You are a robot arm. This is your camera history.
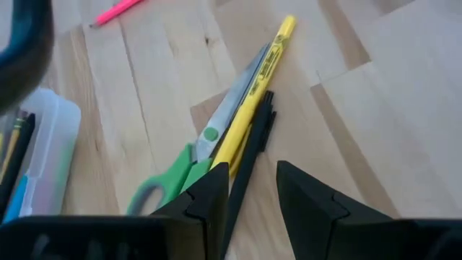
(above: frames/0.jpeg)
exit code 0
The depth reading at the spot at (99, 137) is 21.4 centimetres.
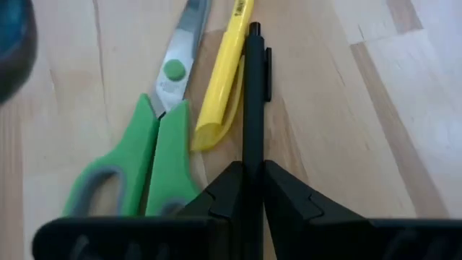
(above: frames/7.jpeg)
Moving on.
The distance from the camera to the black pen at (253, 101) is 10.4 centimetres.
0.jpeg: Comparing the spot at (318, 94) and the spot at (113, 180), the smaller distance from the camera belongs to the spot at (318, 94).
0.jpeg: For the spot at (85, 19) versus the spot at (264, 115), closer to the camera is the spot at (264, 115).
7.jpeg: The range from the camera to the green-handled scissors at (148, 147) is 9.7 centimetres.
